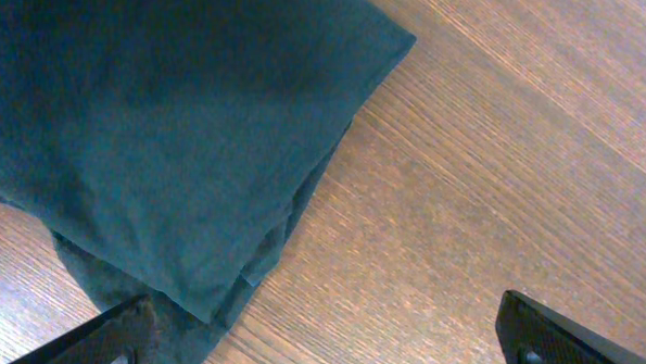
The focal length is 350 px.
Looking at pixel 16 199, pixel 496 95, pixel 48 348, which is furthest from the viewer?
pixel 496 95

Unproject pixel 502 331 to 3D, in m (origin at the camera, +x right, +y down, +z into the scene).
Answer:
(0.048, 0.040, 0.092)

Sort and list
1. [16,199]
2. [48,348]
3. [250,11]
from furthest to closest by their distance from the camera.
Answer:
[250,11]
[16,199]
[48,348]

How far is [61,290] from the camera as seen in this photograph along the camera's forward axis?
0.204 meters

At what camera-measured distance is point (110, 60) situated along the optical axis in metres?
0.213

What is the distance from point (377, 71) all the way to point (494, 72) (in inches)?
3.80

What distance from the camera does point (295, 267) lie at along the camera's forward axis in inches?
8.75

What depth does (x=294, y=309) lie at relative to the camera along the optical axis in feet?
0.717

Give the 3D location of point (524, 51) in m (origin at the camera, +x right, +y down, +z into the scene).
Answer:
(0.158, -0.102, 0.271)

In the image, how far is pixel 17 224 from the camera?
0.206 m

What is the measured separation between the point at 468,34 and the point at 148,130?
23.7 cm

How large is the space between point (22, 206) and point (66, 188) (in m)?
0.025

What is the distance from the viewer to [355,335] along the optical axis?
221mm

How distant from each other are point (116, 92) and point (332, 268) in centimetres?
16.9

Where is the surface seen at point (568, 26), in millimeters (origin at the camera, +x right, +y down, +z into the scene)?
(199, -126, 281)

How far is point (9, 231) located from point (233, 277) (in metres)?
0.131

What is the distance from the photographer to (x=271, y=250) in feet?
0.719

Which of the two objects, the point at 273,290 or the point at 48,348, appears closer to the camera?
the point at 48,348

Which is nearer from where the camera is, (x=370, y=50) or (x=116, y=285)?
(x=116, y=285)

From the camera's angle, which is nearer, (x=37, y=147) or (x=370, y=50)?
(x=37, y=147)

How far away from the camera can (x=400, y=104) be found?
0.819 feet

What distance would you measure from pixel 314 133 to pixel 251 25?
82 mm

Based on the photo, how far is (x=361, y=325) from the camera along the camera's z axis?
0.222 meters
